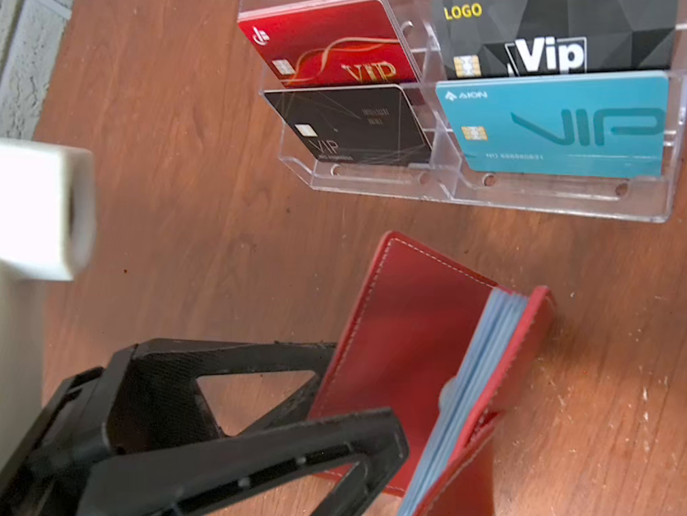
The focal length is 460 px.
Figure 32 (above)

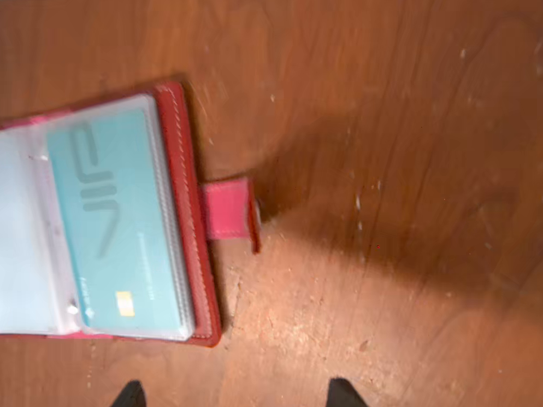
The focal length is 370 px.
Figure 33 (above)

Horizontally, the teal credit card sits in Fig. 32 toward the right.
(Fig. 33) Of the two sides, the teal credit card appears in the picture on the left.
